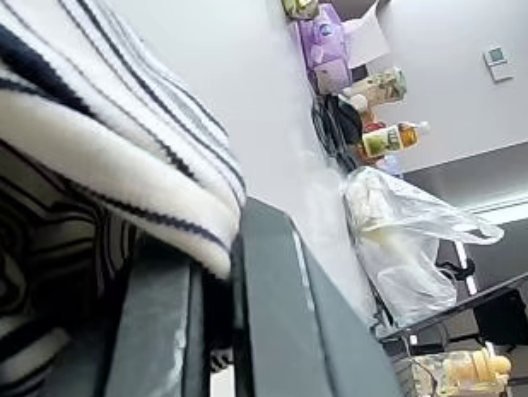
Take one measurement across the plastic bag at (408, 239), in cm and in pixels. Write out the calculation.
True size ≈ 17.7 cm
Endpoints: (380, 295), (430, 196)
Apparent size = √((430 - 380)² + (295 - 196)²) = 111 px
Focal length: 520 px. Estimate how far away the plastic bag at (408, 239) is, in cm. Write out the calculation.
Distance from the camera = focal length · true size / apparent size = 520 · 17.7 / 111 = 82.9 cm
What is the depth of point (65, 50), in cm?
6.5
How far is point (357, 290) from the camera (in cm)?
77.2
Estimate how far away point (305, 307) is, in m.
0.06
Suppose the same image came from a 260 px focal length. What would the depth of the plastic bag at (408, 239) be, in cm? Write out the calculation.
Distance from the camera = focal length · true size / apparent size = 260 · 17.7 / 111 = 41.5 cm
